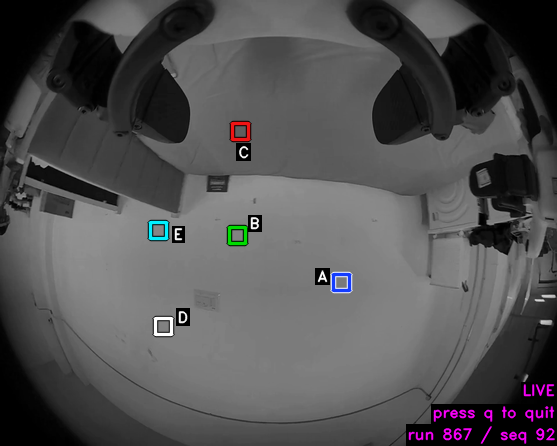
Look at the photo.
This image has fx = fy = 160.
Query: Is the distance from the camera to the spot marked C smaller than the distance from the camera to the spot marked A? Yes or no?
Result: Yes
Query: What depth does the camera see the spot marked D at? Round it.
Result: 116 cm
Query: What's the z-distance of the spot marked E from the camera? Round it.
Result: 126 cm
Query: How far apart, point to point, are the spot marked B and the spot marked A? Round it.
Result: 85 cm
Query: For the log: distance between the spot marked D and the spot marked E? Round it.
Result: 96 cm
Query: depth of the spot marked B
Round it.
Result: 121 cm
